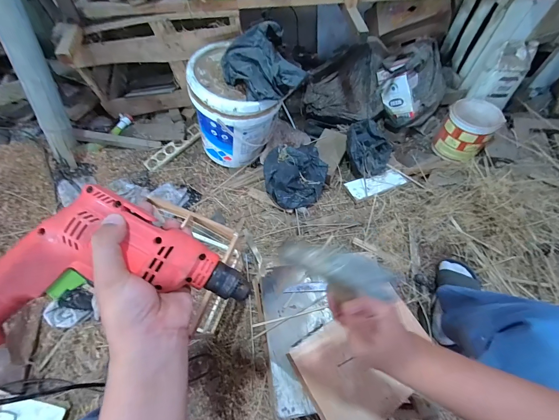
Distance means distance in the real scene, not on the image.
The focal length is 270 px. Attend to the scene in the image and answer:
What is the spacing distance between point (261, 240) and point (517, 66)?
1.219m

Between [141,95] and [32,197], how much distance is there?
560 mm

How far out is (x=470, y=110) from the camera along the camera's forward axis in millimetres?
1057

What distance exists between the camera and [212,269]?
0.910 feet

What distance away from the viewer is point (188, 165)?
3.606 feet

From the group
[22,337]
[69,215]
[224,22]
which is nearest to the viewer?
[69,215]

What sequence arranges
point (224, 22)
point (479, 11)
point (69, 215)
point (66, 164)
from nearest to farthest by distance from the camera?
1. point (69, 215)
2. point (224, 22)
3. point (66, 164)
4. point (479, 11)

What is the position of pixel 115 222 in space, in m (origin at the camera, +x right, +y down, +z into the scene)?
(-0.146, 0.012, 0.243)

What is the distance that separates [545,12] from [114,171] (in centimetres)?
168.8

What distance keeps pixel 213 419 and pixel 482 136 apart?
4.086 ft

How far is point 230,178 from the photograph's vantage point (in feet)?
3.483

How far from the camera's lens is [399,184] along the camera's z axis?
1015 mm

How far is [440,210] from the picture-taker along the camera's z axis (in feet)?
3.120

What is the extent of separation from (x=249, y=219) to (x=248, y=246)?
0.138 meters

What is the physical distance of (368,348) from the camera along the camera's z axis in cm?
26.6

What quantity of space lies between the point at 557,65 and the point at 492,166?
63.2 centimetres

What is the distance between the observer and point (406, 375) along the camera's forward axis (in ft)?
0.929

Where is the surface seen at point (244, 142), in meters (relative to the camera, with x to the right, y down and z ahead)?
(-0.119, -0.231, 0.938)

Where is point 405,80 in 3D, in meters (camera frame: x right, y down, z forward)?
(0.496, -0.507, 1.066)

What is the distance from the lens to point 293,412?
517 mm

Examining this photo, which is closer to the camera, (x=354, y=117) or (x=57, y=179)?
(x=57, y=179)

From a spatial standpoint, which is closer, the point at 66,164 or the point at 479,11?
the point at 66,164

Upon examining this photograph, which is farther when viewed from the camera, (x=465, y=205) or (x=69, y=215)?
(x=465, y=205)
